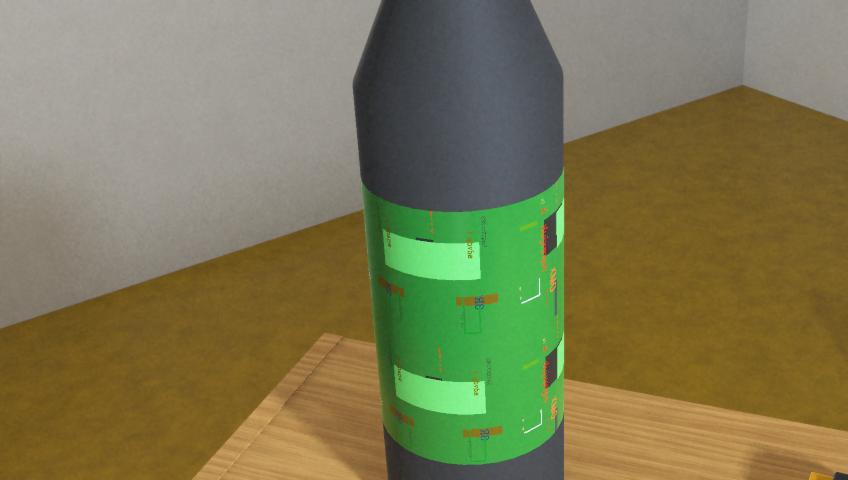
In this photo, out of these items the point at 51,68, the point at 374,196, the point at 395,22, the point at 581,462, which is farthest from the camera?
the point at 51,68

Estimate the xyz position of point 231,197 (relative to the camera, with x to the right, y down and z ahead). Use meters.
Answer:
(-0.608, -0.134, 3.697)

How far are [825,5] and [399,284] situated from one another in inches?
169.52

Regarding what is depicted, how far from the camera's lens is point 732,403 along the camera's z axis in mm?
2904

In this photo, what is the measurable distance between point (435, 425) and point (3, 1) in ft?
9.699

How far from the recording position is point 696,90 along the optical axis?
15.420ft

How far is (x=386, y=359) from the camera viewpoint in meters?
0.456

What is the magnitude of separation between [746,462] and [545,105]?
205mm

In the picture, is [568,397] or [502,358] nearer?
[502,358]

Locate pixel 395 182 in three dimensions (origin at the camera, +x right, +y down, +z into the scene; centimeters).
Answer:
(-1.0, -2.0, 41.0)

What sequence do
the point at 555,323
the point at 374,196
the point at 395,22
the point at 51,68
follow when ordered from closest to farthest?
the point at 395,22, the point at 374,196, the point at 555,323, the point at 51,68

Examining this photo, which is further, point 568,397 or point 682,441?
point 568,397

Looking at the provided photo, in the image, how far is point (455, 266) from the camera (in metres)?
0.416

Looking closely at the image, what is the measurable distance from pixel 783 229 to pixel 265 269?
1.635 m

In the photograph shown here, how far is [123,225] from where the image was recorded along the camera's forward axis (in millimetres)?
3526

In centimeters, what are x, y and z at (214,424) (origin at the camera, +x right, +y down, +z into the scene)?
(-52.7, 46.4, 294.9)

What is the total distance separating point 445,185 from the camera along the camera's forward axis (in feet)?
1.318

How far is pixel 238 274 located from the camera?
143.27 inches

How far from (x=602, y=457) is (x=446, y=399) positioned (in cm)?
10.9

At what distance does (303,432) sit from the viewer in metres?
0.548

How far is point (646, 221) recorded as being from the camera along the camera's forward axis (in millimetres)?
3800

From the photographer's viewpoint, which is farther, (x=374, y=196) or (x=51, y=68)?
(x=51, y=68)

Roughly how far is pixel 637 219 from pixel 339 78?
1068mm
